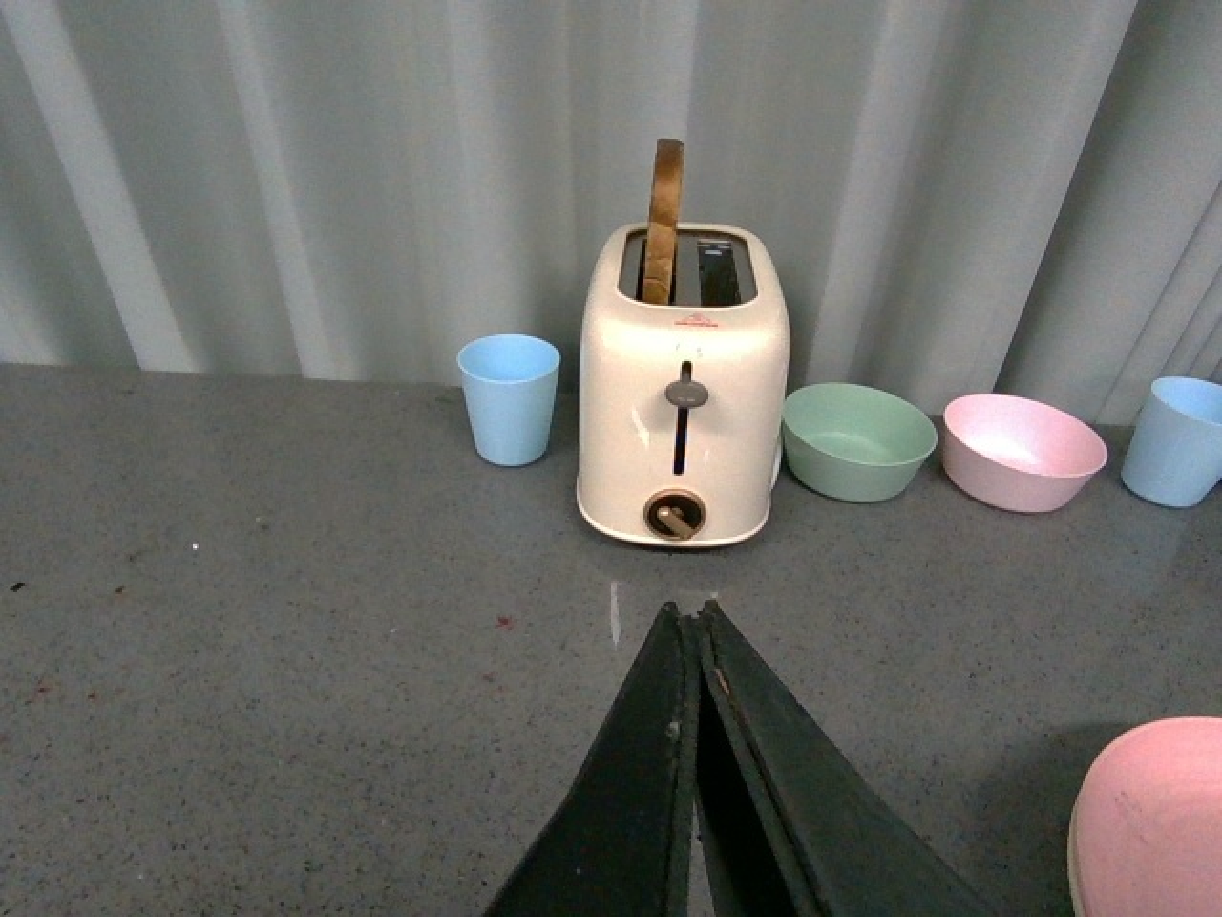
Is the cream toaster too big across to fit between gripper fingers set to 2 in? Answer yes or no. Yes
Suppose the fingers open to 1 in. Is the light blue cup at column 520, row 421 too wide to slip between them? Answer yes or no. Yes
In the image, to move the green bowl at column 860, row 440 to the wide pink plate at column 1148, row 812, is the direction down or up? down
